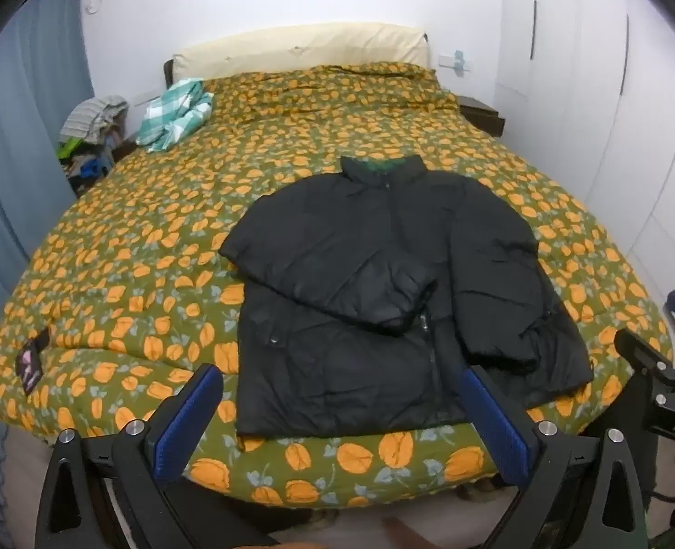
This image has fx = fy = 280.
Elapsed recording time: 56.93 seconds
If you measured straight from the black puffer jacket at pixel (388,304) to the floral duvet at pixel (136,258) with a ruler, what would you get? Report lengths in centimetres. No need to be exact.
51
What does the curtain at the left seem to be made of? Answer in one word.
Fabric
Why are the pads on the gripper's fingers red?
The pads on the gripper's fingers are blue, not red.
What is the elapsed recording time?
56.93 seconds
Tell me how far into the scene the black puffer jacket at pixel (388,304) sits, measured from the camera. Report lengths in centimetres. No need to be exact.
33
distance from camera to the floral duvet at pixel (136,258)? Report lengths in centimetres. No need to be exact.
49
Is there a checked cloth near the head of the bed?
Yes, there is.
